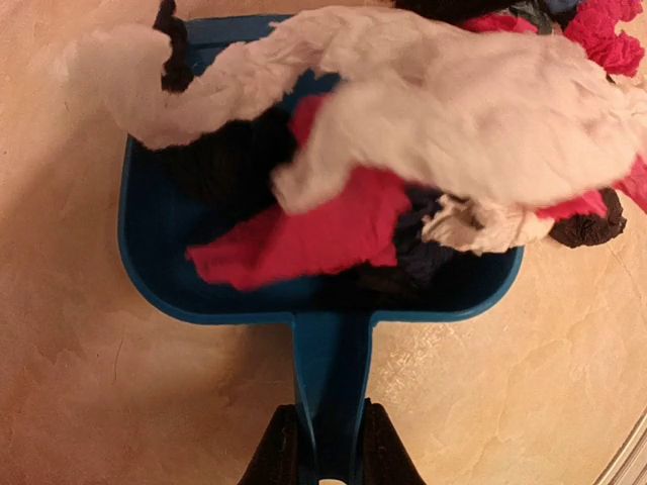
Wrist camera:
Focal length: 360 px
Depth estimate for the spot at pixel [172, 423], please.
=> Approx. 106 mm.
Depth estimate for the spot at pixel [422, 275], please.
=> Approx. 91 mm.
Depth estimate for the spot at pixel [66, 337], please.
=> Approx. 104 mm.
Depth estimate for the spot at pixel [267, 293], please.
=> Approx. 109 mm.
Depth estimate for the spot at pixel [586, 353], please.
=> Approx. 120 mm.
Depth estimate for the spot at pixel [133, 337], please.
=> Approx. 107 mm.
